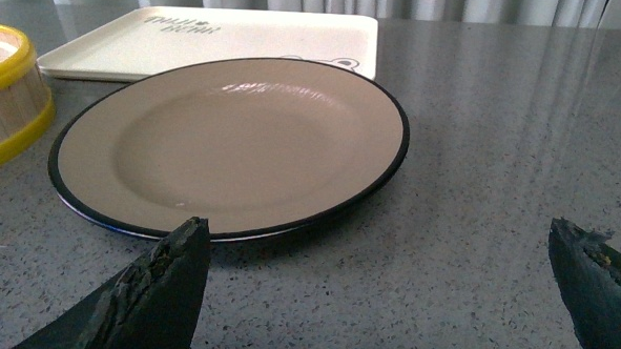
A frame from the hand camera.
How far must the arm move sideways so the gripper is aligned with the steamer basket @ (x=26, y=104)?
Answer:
0.260 m left
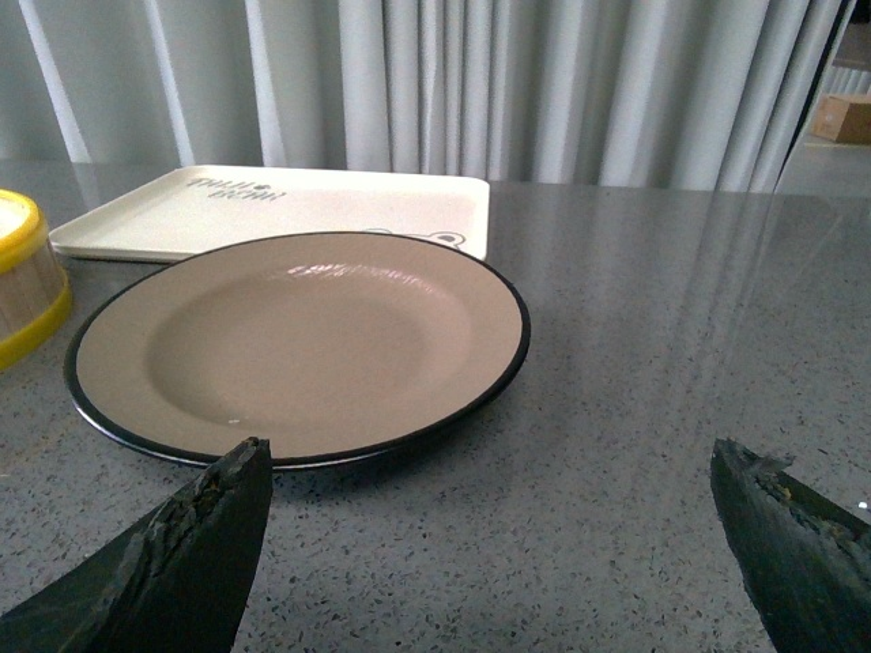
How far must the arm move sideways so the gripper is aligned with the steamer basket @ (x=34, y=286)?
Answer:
0.260 m left
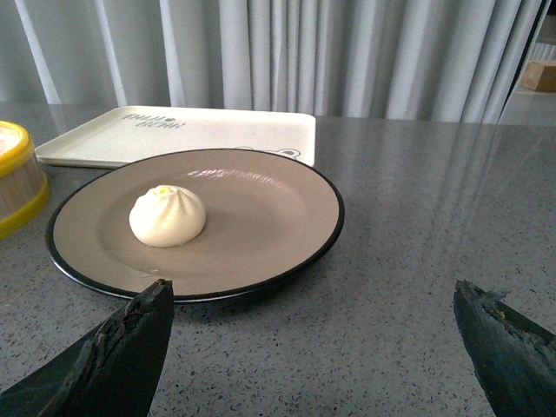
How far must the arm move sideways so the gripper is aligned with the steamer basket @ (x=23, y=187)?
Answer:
0.254 m left
